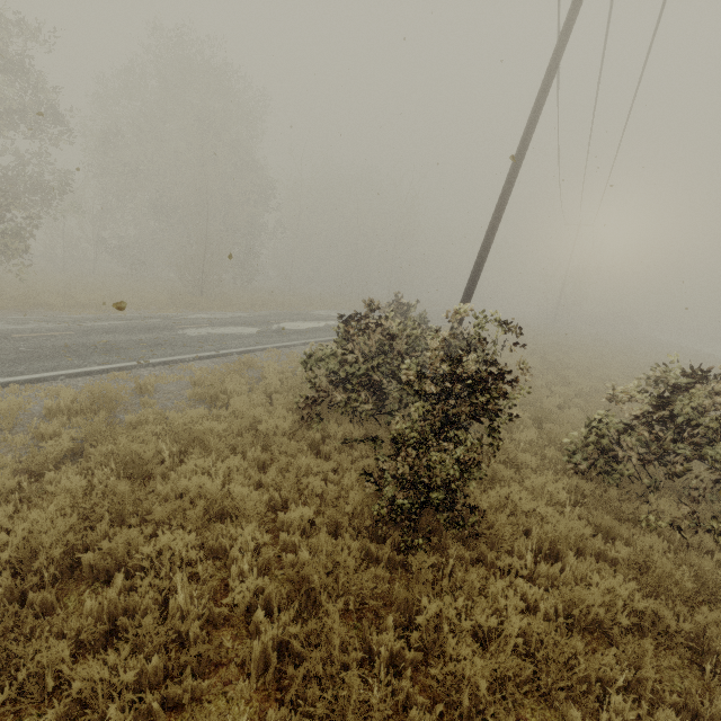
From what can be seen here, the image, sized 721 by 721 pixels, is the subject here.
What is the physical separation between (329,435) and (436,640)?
4.43 metres

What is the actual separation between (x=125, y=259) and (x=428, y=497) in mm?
34039

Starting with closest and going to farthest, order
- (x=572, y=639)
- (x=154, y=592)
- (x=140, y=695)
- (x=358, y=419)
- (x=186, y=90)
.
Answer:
(x=140, y=695) < (x=572, y=639) < (x=154, y=592) < (x=358, y=419) < (x=186, y=90)

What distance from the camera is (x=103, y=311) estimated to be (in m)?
17.2

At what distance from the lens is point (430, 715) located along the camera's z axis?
3.19 m

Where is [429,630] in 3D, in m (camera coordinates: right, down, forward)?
(0.72, 2.79, 3.72)

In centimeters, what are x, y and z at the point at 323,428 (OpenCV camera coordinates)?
(-78, 145, 769)

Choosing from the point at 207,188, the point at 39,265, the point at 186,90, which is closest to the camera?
the point at 207,188

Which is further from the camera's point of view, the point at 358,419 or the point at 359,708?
the point at 358,419

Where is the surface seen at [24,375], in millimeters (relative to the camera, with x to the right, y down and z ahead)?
(-7688, 348, 8242)

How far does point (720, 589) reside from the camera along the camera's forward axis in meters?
4.55

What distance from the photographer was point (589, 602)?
401 centimetres

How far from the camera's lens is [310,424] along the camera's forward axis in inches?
311

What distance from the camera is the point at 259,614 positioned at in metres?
3.57

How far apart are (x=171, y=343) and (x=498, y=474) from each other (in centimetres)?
1109

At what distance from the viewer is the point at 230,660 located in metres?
3.40

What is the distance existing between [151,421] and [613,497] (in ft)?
27.8

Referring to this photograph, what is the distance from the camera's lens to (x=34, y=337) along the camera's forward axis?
35.3ft

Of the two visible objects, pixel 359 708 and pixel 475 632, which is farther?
pixel 475 632

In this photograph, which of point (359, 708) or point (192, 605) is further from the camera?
point (192, 605)
